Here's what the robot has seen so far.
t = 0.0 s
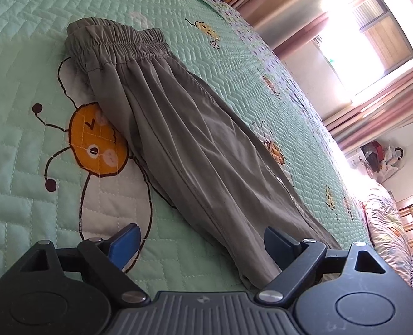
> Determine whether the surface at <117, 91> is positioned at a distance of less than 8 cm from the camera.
nope
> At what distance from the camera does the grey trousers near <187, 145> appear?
18.4 cm
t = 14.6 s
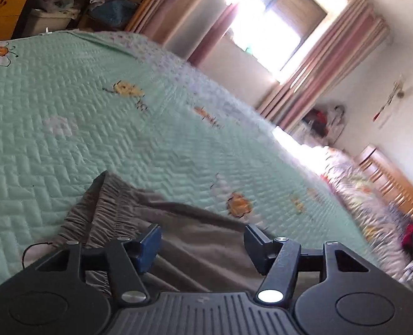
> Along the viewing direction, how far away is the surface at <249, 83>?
240.9 cm
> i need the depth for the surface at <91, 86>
40.1 cm
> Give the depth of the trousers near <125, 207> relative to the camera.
20.9 cm
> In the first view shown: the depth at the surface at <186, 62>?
33.9 cm
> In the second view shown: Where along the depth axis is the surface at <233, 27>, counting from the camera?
218.0 cm
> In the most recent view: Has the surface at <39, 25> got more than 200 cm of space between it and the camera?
nope
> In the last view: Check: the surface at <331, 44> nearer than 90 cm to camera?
nope
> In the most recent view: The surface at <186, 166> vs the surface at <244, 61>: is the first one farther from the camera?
nope
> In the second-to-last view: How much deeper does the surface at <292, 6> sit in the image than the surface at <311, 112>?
42.6 cm
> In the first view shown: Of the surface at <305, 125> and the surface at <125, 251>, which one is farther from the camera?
the surface at <305, 125>
